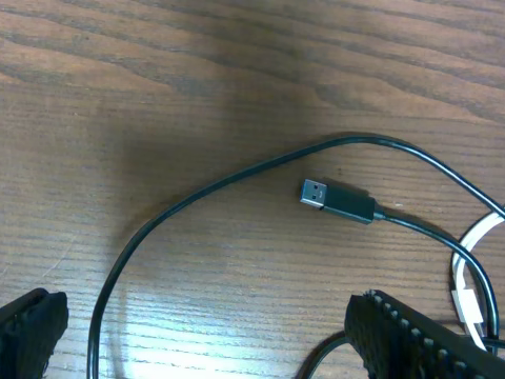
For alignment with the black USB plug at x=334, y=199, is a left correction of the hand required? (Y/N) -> N
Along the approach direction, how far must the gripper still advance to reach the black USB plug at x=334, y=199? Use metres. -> 0.091 metres or so.
